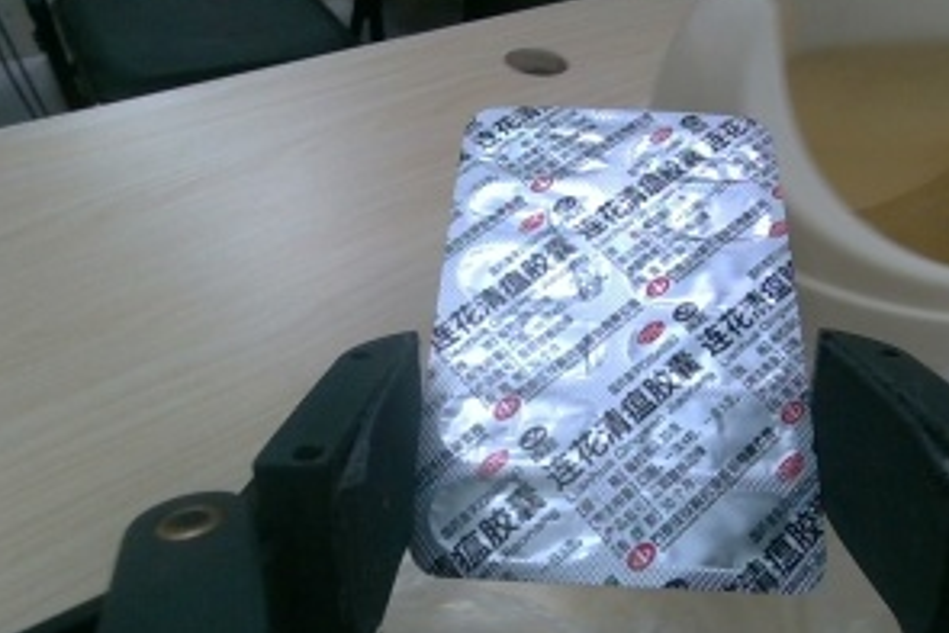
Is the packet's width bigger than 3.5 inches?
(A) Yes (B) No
(B) No
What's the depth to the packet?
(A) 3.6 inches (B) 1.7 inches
(A) 3.6 inches
